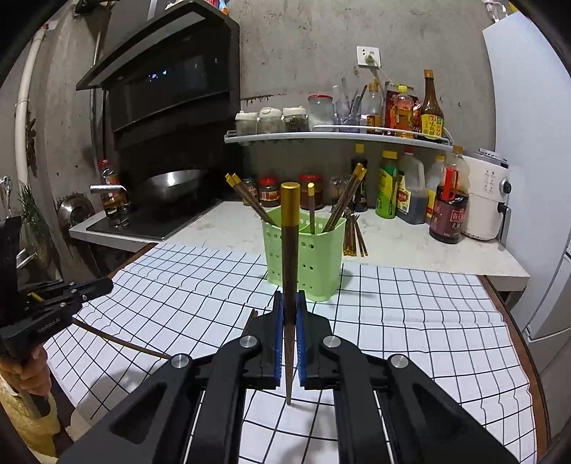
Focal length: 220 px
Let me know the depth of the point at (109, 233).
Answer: 72.3 cm
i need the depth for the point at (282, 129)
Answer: 70.2 cm
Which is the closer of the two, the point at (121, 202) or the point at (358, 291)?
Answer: The point at (358, 291)
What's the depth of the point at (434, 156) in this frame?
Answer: 61.0 cm
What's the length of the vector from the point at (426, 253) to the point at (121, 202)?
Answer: 161.6 cm
